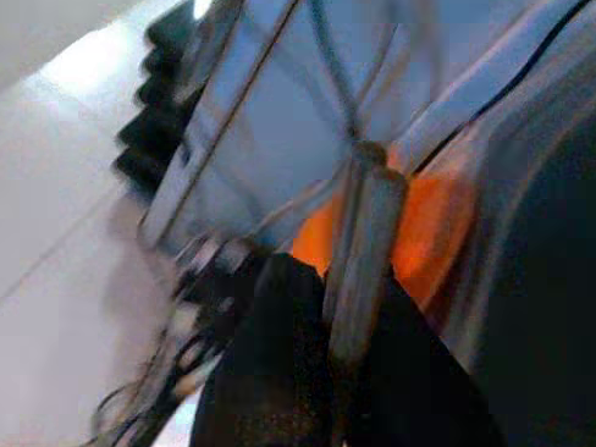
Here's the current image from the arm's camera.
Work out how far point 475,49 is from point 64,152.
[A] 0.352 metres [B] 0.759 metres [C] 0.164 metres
[B]
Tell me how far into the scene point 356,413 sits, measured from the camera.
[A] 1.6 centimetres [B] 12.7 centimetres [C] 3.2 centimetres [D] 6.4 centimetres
[D]
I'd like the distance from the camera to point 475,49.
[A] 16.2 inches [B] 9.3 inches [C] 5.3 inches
[A]
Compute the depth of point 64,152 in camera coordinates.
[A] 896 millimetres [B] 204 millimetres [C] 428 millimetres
[A]
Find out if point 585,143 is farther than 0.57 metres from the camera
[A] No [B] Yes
[A]
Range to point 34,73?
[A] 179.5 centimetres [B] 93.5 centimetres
[B]
